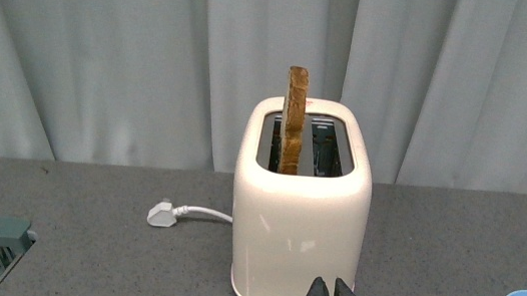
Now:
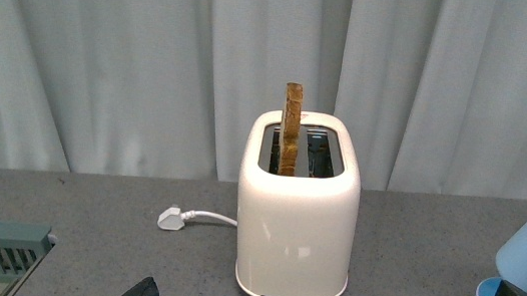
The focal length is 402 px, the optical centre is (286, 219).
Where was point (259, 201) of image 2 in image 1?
[258, 201]
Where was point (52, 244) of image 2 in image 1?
[32, 241]
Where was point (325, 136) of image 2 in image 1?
[331, 127]
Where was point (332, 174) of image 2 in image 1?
[339, 171]
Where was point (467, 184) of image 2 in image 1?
[482, 178]
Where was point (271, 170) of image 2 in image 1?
[271, 164]
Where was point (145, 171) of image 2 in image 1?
[136, 160]
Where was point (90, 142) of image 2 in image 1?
[76, 129]
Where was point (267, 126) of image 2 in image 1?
[267, 115]
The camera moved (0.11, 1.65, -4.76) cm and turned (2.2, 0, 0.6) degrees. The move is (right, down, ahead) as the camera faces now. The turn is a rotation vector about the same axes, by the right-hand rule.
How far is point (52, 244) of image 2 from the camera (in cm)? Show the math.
Same point in image 1: (32, 241)
Lens distortion: small
Corrected for the turn = (32, 241) rotated by (-2.2, 0, -0.6) degrees = (32, 259)
Disparity in x = 32 - 52 = -20 px
Pixels from centre = 32 - 286 = -254 px
Depth = (focal length * move right - pixels from centre * move ahead) / disparity = (402 * 0.11 - (-254) * (-4.76)) / (-20) = (44.22 - 1209.04) / (-20) = -1164.82 / (-20) = 58.2 cm
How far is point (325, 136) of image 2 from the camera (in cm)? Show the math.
Same point in image 1: (331, 127)
Lens distortion: small
Corrected for the turn = (331, 127) rotated by (-2.2, 0, -0.6) degrees = (330, 143)
Disparity in y = 143 - 136 = 7 px, too small to triangulate
Depth ≈ 50.3 cm
